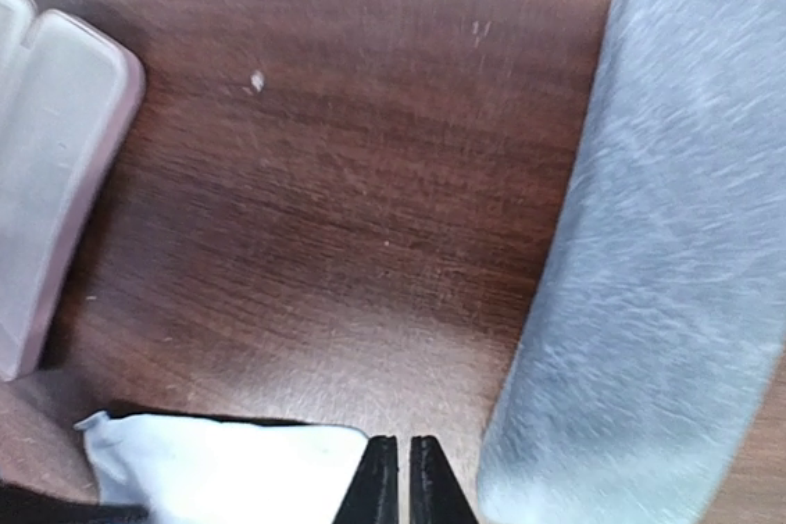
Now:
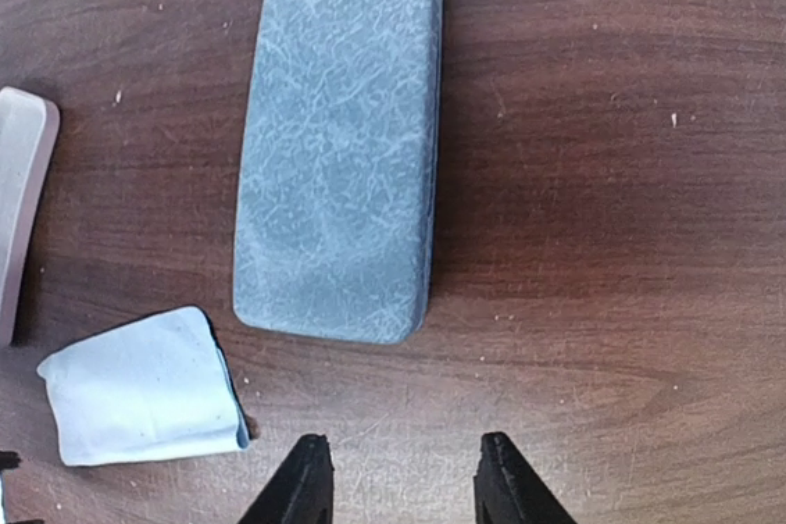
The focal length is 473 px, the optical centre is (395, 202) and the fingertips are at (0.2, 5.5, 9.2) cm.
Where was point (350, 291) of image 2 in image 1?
[644, 504]
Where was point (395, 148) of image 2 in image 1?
[752, 356]
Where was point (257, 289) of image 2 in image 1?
[527, 493]
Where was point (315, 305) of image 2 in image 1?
[598, 515]
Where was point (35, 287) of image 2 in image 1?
[78, 314]
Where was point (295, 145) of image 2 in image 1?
[642, 326]
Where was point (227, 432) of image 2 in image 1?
out of view
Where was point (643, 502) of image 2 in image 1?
out of view
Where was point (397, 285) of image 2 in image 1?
[695, 502]
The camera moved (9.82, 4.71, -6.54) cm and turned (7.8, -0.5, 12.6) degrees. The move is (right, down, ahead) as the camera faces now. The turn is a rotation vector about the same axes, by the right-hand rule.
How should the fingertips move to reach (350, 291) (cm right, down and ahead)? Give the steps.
In image 1: (644, 504)
Lens distortion: too large to triangulate
Estimated depth ≈ 14.9 cm
Right of the camera = (x - centre x) * depth / focal length = (350 - 395) * 14.9 / 473 = -1.4 cm
Down from the camera = (y - centre y) * depth / focal length = (291 - 202) * 14.9 / 473 = 2.8 cm
From the fingertips = (right, down, depth) - fingertips = (-1.4, 2.8, 14.9) - (0.2, 5.5, 9.2) = (-1.6, -2.7, 5.7) cm
Between the fingers? no
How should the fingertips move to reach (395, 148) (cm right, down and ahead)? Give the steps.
In image 1: (752, 356)
Lens distortion: too large to triangulate
Estimated depth ≈ 15.0 cm
Right of the camera = (x - centre x) * depth / focal length = (395 - 395) * 15.0 / 473 = 0.0 cm
Down from the camera = (y - centre y) * depth / focal length = (148 - 202) * 15.0 / 473 = -1.7 cm
From the fingertips = (right, down, depth) - fingertips = (0.0, -1.7, 15.0) - (0.2, 5.5, 9.2) = (-0.2, -7.2, 5.8) cm
Between the fingers? no
